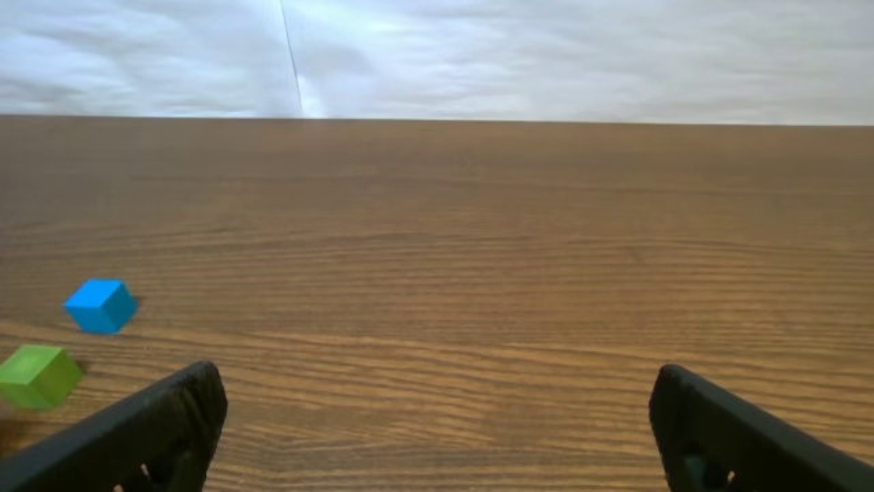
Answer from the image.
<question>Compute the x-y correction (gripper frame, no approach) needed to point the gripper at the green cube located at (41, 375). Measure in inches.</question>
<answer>8.9in left, 4.3in down.</answer>
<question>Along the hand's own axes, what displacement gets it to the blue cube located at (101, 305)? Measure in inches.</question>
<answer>9.0in left, 3.9in down, 6.6in forward.</answer>
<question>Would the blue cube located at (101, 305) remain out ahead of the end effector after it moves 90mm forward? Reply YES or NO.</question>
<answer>YES.</answer>
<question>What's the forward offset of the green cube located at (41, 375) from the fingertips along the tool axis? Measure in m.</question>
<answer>0.111m.</answer>
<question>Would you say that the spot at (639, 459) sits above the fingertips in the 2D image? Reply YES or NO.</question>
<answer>NO.</answer>
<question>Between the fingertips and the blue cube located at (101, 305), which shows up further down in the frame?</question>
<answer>The fingertips.</answer>
